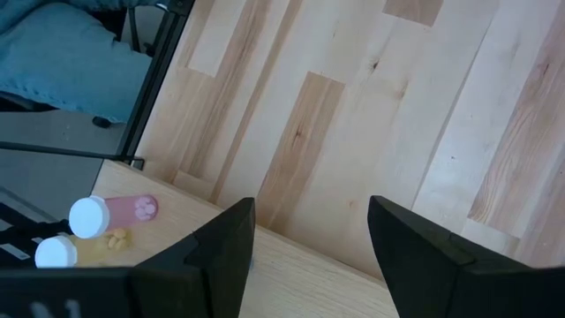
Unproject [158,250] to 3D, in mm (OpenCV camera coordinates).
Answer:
(-109, 76, 243)

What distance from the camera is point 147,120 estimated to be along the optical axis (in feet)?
0.996

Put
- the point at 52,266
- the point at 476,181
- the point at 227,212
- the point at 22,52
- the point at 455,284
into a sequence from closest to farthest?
the point at 455,284
the point at 227,212
the point at 52,266
the point at 476,181
the point at 22,52

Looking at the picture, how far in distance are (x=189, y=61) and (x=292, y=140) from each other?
0.139 metres

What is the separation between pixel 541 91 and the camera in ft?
0.775

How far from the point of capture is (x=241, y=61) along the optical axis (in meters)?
0.287

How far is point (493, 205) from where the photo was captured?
0.783 feet

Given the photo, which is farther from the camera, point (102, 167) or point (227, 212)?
point (102, 167)

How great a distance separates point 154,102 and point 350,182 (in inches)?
8.59

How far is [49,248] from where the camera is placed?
0.191 metres

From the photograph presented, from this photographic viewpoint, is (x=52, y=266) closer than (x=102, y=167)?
Yes

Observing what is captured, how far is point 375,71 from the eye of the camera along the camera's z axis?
0.860 feet

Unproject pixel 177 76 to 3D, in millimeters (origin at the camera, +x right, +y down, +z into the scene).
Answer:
(-115, -88, 299)

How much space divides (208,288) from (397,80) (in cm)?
24.9

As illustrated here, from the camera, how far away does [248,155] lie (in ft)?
0.920

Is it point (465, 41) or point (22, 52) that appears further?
point (22, 52)

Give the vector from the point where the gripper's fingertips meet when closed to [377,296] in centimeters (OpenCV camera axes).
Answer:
(5.6, 8.1, 10.1)

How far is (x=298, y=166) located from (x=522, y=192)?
7.41 inches

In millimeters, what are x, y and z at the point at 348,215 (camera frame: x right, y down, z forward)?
(55, 50, 260)

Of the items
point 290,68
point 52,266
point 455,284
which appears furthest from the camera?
point 290,68

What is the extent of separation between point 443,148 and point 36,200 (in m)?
1.667

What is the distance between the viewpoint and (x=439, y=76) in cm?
25.2

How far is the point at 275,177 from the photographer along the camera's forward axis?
0.274 metres

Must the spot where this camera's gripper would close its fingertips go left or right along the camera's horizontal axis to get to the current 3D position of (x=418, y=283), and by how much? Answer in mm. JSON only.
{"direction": "right", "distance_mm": 23}

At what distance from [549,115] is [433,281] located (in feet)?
0.841

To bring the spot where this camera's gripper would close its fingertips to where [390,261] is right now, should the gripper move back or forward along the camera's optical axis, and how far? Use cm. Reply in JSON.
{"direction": "back", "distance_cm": 2.2}

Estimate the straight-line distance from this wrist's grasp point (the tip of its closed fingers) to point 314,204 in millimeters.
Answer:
159
